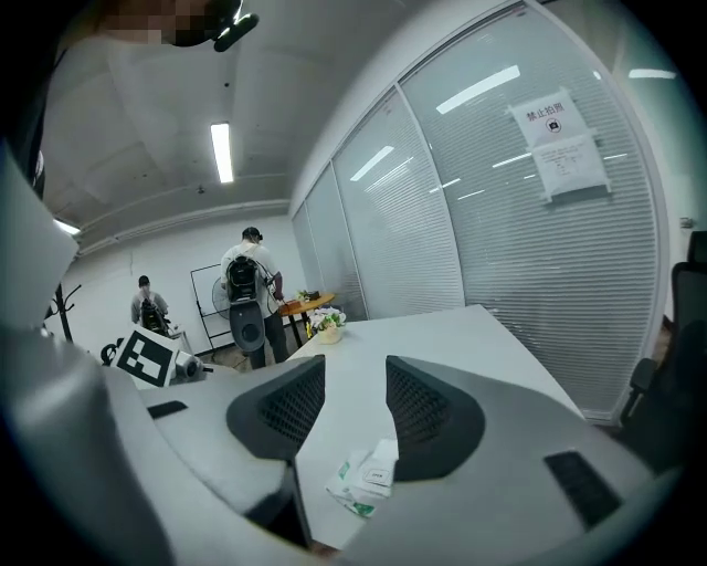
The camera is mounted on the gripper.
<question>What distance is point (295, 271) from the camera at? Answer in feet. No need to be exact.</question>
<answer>13 feet</answer>
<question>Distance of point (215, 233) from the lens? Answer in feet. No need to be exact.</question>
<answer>10 feet</answer>
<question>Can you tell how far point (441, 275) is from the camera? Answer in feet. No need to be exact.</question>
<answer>3 feet</answer>
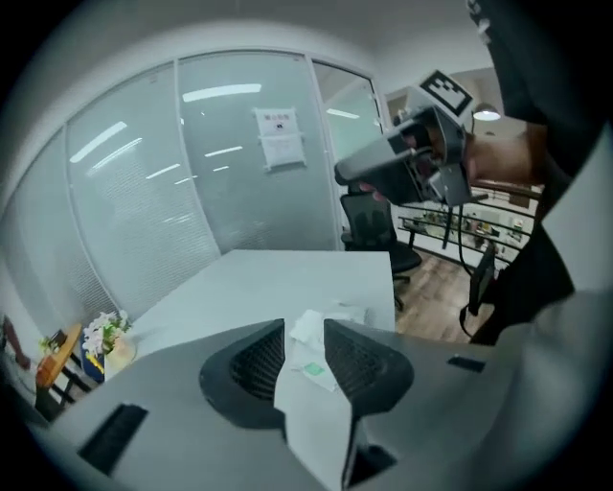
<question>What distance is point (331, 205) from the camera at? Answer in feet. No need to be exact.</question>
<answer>4 feet</answer>
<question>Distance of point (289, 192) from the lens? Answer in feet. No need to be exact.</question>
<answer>4 feet</answer>
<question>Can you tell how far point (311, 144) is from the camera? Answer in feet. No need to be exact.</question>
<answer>4 feet</answer>
